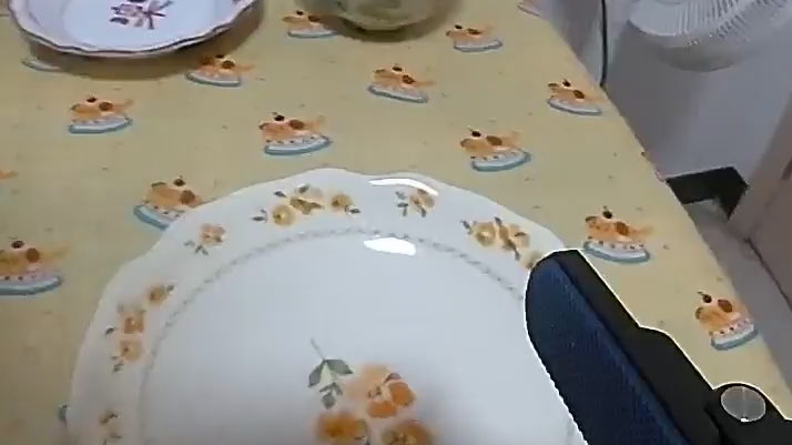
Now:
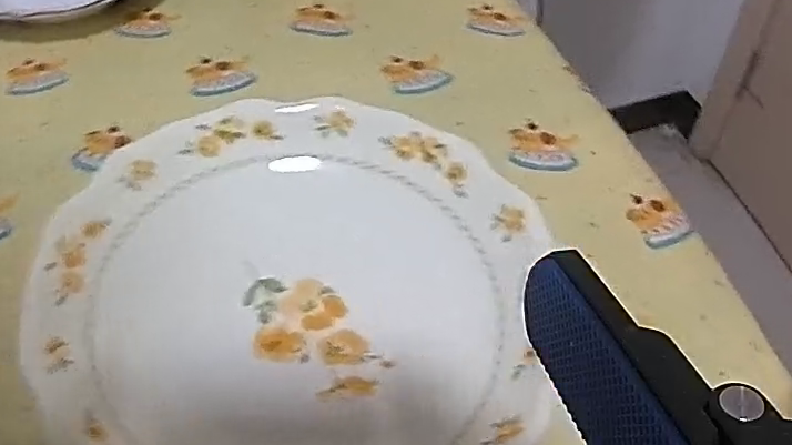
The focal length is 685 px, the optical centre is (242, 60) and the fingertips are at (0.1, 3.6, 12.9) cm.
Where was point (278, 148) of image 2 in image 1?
[356, 222]
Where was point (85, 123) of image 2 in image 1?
[150, 173]
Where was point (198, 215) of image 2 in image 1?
[266, 287]
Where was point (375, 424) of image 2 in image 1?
out of view
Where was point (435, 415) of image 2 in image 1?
out of view
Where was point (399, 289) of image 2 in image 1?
[469, 381]
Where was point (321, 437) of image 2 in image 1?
out of view
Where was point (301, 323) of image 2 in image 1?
[366, 410]
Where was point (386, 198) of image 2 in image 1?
[463, 284]
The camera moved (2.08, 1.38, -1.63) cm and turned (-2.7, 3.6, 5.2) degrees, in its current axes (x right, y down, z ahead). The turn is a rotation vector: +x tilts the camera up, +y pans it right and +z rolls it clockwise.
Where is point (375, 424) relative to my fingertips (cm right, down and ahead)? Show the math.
In image 1: out of view, so can't triangulate
Depth by eye ≈ 22.6 cm
Right of the camera ≈ 4.9 cm
Down from the camera ≈ 13.6 cm
From the fingertips = (right, down, depth) - fingertips = (4.9, 13.6, 22.6) - (0.1, 3.6, 12.9) = (4.8, 10.0, 9.7) cm
Would the fingertips close on that exact spot? no
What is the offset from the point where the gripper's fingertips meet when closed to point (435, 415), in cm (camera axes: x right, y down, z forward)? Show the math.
In image 1: out of view, so can't triangulate
Depth by eye ≈ 22.3 cm
Right of the camera ≈ 7.2 cm
Down from the camera ≈ 13.2 cm
From the fingertips = (right, down, depth) - fingertips = (7.2, 13.2, 22.3) - (0.1, 3.6, 12.9) = (7.1, 9.6, 9.4) cm
Would the fingertips close on that exact spot? no
